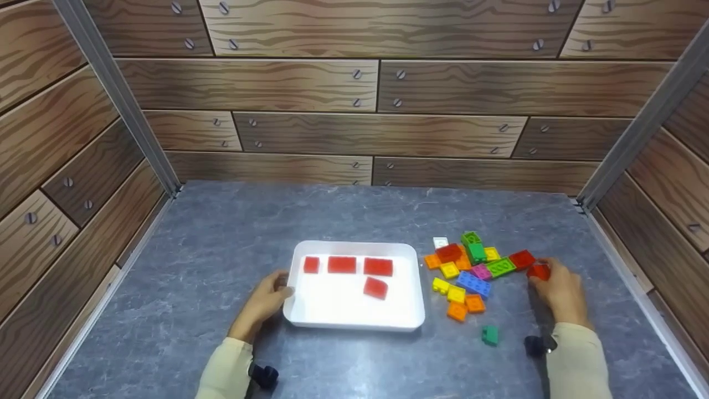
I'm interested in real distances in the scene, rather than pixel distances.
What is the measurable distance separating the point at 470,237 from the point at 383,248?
0.695ft

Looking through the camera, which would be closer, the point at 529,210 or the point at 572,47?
the point at 572,47

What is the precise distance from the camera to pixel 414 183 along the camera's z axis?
0.856 m

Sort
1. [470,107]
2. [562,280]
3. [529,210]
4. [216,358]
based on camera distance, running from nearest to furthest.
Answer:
1. [216,358]
2. [562,280]
3. [470,107]
4. [529,210]

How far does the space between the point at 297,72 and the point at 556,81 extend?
553 mm

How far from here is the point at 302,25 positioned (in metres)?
0.587

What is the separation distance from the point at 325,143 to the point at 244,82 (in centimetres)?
23.8

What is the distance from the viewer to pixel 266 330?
0.589 m

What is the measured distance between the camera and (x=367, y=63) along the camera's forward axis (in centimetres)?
63.5

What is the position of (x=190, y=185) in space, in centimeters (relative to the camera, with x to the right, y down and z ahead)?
(-45.3, -2.3, 89.3)

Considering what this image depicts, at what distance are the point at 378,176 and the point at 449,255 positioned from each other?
291 millimetres

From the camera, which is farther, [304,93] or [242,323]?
[304,93]

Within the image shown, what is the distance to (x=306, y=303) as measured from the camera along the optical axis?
0.618m

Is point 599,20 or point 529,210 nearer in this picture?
point 599,20

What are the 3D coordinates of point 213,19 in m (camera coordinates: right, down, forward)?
(-0.255, -0.342, 0.594)

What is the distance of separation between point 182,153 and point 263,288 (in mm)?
500

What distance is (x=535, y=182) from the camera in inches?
32.63

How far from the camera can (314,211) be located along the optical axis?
0.802m

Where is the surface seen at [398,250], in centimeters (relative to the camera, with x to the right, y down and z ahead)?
(12.4, 12.8, 67.2)

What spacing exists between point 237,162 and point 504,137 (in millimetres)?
705

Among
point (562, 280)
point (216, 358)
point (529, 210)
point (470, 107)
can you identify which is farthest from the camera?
point (529, 210)

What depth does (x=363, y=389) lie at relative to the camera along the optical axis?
1.683 feet

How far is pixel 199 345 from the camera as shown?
572 mm
